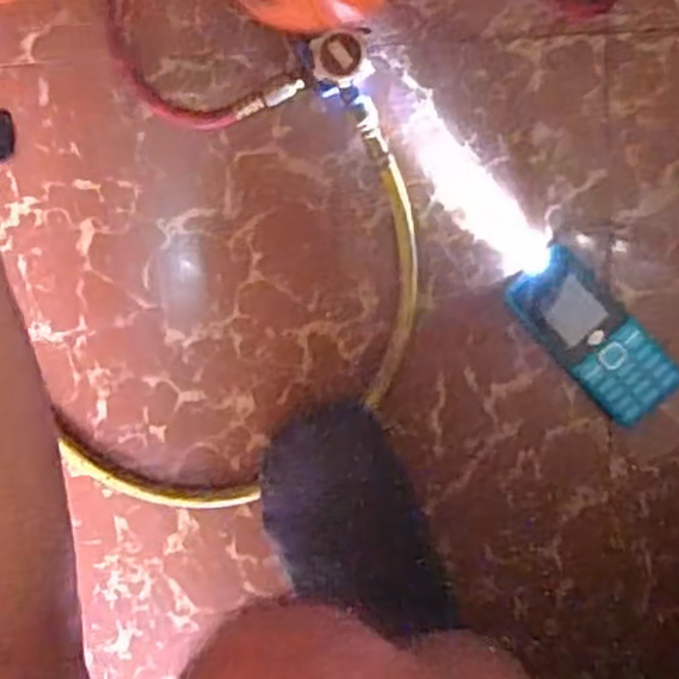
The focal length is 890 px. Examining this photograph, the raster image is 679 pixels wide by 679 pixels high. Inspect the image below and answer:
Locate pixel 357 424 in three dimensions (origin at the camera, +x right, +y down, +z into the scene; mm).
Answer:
(11, 58, 619)

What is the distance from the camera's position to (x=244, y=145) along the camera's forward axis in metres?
0.575

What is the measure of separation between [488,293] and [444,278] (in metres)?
0.033

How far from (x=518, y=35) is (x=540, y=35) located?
14mm

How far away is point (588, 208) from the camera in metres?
0.609

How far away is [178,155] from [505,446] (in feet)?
0.984

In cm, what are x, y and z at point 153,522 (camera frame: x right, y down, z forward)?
(-13.0, 12.7, 61.8)

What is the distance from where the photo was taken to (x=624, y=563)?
65.7 centimetres

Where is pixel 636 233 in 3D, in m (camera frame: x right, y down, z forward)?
(0.199, -0.072, 0.614)

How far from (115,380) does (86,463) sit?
0.196 ft

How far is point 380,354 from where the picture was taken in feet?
2.005

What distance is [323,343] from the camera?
23.99 inches

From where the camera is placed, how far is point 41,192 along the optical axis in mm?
566

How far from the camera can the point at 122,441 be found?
60.4 cm

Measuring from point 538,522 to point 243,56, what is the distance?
37.8 cm

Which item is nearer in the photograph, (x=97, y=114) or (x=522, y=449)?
(x=97, y=114)

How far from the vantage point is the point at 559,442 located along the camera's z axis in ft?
2.090

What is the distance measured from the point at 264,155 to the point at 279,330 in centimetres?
11.8

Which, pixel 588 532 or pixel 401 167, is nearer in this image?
pixel 401 167

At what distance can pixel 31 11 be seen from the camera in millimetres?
543
